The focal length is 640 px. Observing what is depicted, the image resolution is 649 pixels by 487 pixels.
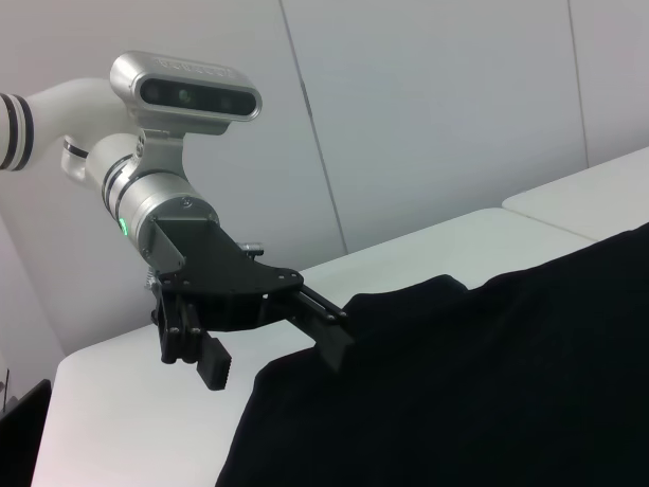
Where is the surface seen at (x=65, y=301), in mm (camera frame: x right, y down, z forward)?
(-345, 77, 864)

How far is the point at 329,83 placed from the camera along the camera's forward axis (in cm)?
86.1

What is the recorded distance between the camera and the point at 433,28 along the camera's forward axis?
0.865m

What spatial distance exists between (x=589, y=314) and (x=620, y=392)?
111 millimetres

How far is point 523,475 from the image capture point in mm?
394

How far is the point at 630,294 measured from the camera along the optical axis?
0.558 meters

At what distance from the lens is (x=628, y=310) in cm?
53.8

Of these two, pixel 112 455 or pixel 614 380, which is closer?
pixel 614 380

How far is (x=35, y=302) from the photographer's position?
2.804 ft

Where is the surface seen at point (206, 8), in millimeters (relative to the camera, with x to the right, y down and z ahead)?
(-146, -292, 805)

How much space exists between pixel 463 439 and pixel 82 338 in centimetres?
61.2

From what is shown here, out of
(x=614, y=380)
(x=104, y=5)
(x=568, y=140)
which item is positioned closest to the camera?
(x=614, y=380)

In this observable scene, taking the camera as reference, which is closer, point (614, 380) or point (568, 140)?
point (614, 380)

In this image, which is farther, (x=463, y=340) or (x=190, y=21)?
(x=190, y=21)

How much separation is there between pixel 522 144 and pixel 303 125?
327 mm

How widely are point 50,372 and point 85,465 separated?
0.382 m

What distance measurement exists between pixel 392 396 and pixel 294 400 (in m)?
0.086

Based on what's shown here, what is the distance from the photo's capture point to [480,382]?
0.492m

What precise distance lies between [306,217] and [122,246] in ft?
0.827

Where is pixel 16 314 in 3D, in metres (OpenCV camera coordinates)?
(-0.404, 0.094, 0.852)

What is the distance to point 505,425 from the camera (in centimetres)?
43.9

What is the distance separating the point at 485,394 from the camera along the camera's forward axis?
0.476 meters

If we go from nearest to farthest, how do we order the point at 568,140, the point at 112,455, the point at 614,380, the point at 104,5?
the point at 614,380 → the point at 112,455 → the point at 104,5 → the point at 568,140
